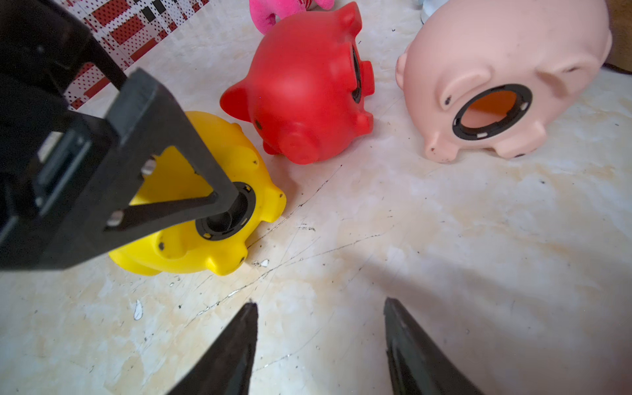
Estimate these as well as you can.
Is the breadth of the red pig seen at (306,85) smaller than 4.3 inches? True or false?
false
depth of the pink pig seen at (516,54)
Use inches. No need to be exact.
approximately 5 inches
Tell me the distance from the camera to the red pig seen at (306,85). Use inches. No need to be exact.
approximately 6 inches
